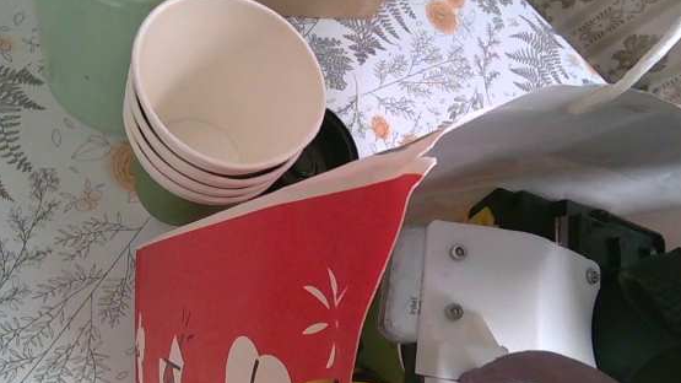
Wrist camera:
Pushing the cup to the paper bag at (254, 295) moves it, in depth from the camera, closer
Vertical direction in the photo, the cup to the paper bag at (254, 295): down.
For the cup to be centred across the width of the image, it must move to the right.
